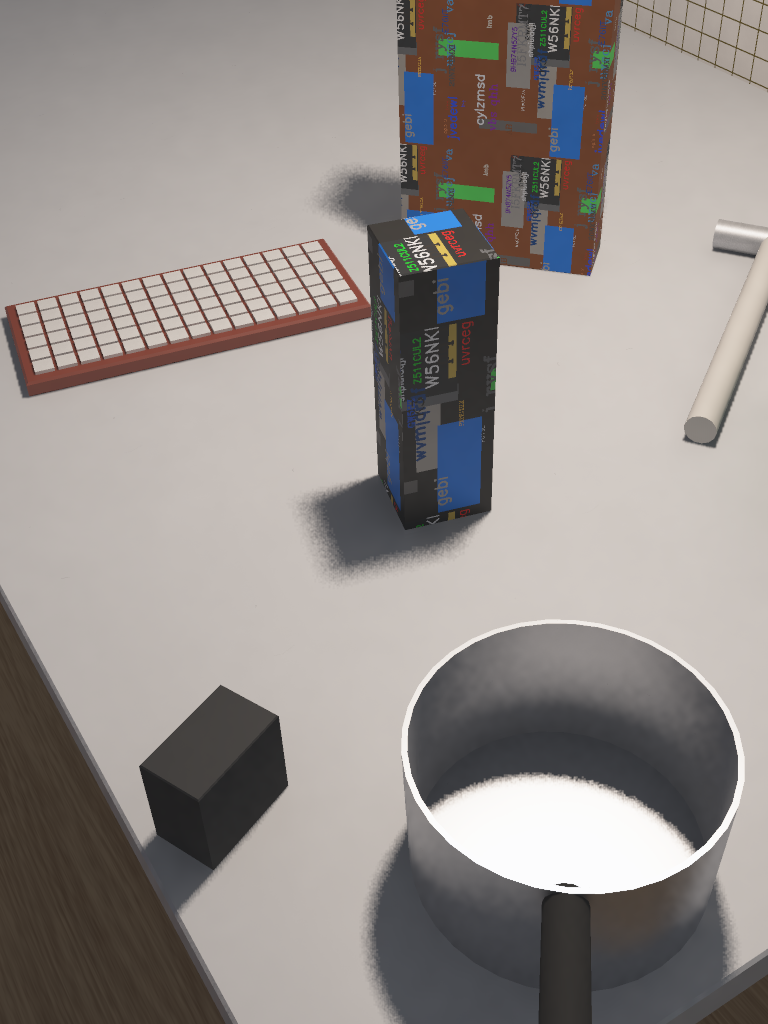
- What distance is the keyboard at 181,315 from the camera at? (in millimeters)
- 1081 millimetres
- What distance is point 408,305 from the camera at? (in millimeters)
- 761 millimetres
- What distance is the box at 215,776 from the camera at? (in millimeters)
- 649 millimetres
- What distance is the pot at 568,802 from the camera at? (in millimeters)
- 702 millimetres
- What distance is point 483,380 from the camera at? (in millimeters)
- 817 millimetres
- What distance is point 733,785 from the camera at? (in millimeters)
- 613 millimetres
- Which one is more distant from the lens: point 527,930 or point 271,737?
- point 271,737
